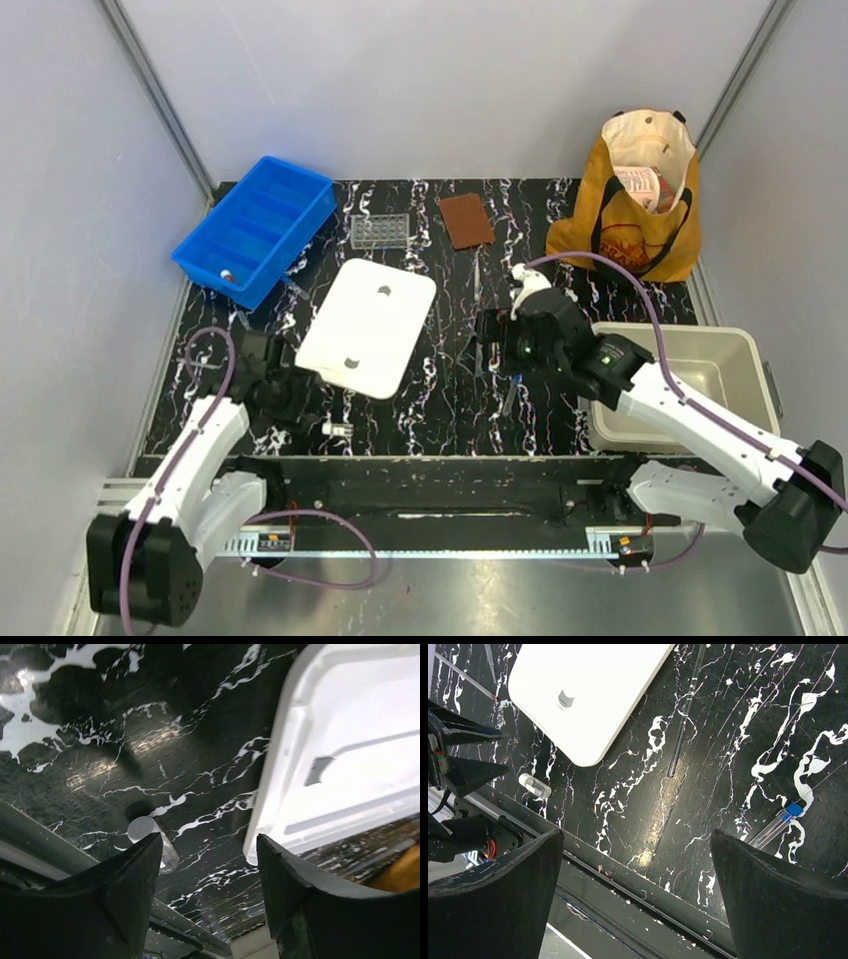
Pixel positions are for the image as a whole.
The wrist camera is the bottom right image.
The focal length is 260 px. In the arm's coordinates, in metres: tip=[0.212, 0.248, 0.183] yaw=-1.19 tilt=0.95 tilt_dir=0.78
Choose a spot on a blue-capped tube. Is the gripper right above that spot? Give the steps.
Blue-capped tube: at (779, 822)
Where the gripper would land: (709, 817)
Error right in the image ~ 0.072 m
Error up in the image ~ -0.004 m
Image right, in the arm's axes = (cos(yaw), sin(yaw)) = (cos(-1.19), sin(-1.19)) = (0.372, -0.928)
Image up, in the arm's axes = (-sin(yaw), cos(yaw)) = (0.928, 0.372)
Move = error right * image right + error up * image up = 0.072 * (0.372, -0.928) + (-0.004) * (0.928, 0.372) = (0.023, -0.068) m
Target = tip + move = (0.212, 0.248) + (0.023, -0.068) = (0.235, 0.180) m
Length of the move = sqrt(0.023**2 + (-0.068)**2) = 0.072 m
Lined up (within 0.02 m)? 0.072 >= 0.02, so no
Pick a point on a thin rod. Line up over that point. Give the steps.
Thin rod: at (680, 735)
Where the gripper would land: (709, 817)
Error right in the image ~ -0.033 m
Error up in the image ~ 0.096 m
Image right, in the arm's axes = (cos(yaw), sin(yaw)) = (cos(-1.19), sin(-1.19)) = (0.372, -0.928)
Image up, in the arm's axes = (-sin(yaw), cos(yaw)) = (0.928, 0.372)
Move = error right * image right + error up * image up = -0.033 * (0.372, -0.928) + 0.096 * (0.928, 0.372) = (0.077, 0.066) m
Target = tip + move = (0.212, 0.248) + (0.077, 0.066) = (0.289, 0.314) m
Length of the move = sqrt(0.077**2 + 0.066**2) = 0.101 m
Lined up before moving (within 0.02 m)? 0.101 >= 0.02, so no
